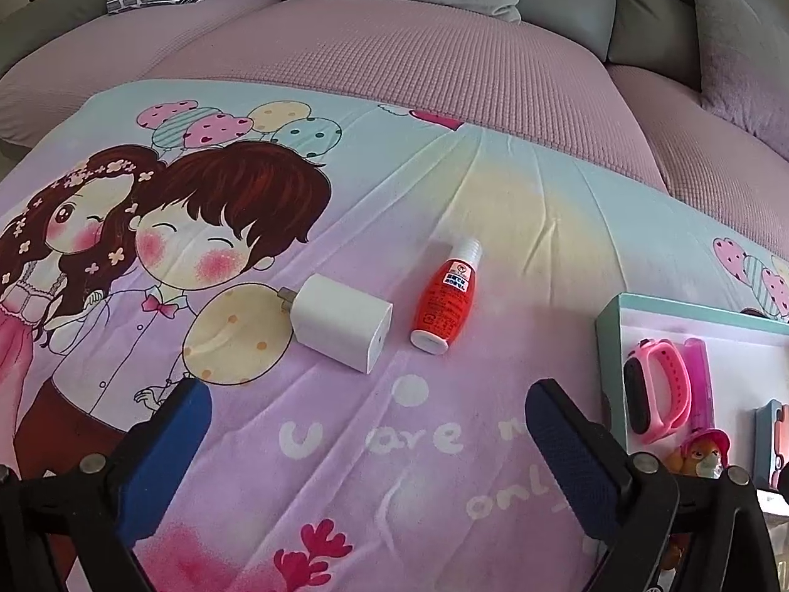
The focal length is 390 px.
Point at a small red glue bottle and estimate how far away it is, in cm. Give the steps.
Position in the image: (446, 301)
Opposite edges: (428, 285), (472, 304)
Size in the image = √((472 - 428)² + (304 - 285)²) = 48 px
True size ≈ 2.6 cm
Distance from the camera = focal length · true size / size in the image = 390 · 2.6 / 48 = 21.1 cm
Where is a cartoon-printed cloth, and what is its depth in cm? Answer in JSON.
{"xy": [386, 511], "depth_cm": 15.2}
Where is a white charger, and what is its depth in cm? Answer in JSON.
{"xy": [341, 322], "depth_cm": 17.0}
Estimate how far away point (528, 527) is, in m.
0.145
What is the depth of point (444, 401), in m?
0.185
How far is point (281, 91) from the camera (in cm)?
36.8
